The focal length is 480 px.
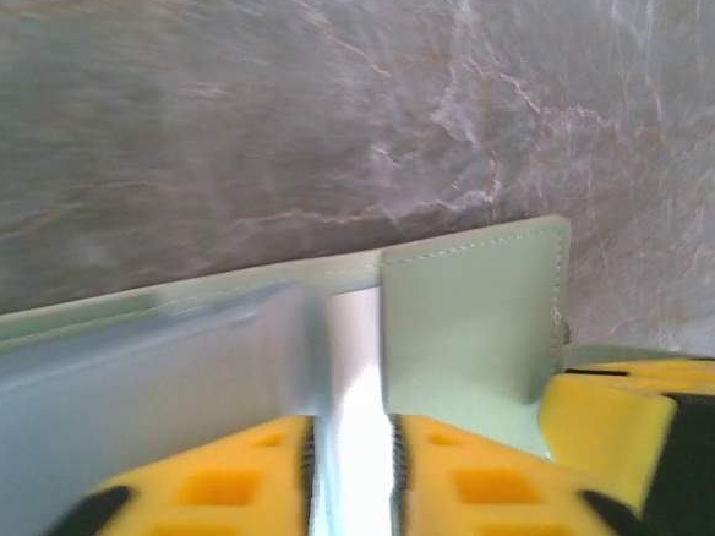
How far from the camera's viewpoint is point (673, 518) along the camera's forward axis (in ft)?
0.296

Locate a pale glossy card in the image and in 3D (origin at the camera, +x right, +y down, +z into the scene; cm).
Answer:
(350, 331), at (-0.1, 1.4, 10.4)

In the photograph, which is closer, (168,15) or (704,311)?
(168,15)

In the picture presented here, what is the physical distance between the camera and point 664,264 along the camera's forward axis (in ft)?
0.550

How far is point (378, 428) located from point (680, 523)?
0.196 feet

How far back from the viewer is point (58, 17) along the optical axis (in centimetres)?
6.8

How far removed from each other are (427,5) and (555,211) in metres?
0.065

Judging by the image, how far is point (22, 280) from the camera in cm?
7.3

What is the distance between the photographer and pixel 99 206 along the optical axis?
7.7 centimetres

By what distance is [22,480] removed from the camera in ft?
0.259

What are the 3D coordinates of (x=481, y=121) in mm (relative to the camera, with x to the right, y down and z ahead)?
(29, -34, 113)

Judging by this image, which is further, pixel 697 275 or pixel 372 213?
pixel 697 275

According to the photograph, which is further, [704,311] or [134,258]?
[704,311]

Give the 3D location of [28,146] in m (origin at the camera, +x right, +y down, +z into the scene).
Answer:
(-0.049, -0.018, 0.070)

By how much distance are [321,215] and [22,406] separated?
0.200ft

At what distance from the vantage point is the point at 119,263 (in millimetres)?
80

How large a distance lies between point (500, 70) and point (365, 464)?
0.319 ft

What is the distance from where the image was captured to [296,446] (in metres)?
0.080
